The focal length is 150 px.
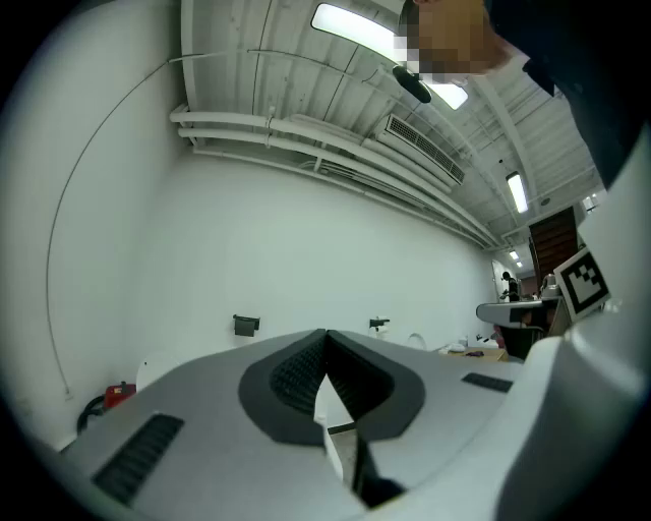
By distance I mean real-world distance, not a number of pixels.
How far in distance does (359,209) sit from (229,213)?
1.319 metres

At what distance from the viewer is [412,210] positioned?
1.863m

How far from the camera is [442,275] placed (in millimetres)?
1893

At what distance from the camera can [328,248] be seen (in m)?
1.385

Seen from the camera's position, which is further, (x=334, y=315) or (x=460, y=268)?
(x=460, y=268)

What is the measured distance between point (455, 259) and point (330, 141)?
262.0 cm

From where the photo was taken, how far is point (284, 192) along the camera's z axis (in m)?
1.400

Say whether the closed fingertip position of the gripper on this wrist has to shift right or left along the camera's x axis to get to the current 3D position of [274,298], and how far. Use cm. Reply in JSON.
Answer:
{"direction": "left", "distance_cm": 38.9}

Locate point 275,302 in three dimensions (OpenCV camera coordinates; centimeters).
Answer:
(-37.2, 34.4, 110.9)

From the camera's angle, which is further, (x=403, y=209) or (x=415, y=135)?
(x=403, y=209)

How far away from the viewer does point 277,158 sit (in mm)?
1471

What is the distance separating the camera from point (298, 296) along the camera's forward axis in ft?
3.869

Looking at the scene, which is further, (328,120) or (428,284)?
(428,284)

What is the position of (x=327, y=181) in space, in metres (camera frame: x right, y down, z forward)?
(0.033, -0.857, 1.615)

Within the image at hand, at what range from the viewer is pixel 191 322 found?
0.858m

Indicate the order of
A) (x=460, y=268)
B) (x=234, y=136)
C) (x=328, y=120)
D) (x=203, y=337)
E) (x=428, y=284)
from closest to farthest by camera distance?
(x=203, y=337), (x=234, y=136), (x=328, y=120), (x=428, y=284), (x=460, y=268)

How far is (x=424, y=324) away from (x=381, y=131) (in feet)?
6.809

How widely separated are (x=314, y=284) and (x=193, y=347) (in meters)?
1.060

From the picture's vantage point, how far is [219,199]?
3.828 ft

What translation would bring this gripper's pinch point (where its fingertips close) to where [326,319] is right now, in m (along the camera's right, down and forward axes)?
(0.008, 0.450, 1.091)

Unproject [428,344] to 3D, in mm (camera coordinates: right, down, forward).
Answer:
(1255, 1044, 1481)

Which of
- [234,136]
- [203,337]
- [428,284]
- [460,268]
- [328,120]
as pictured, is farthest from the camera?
[460,268]

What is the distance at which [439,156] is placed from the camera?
1.226 meters

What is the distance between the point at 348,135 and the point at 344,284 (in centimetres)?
143.0

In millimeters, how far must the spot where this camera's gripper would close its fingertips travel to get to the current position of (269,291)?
1113

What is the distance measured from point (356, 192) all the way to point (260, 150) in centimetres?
121.6

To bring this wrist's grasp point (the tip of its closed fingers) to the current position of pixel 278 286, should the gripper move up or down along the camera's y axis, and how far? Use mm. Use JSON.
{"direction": "down", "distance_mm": 171}
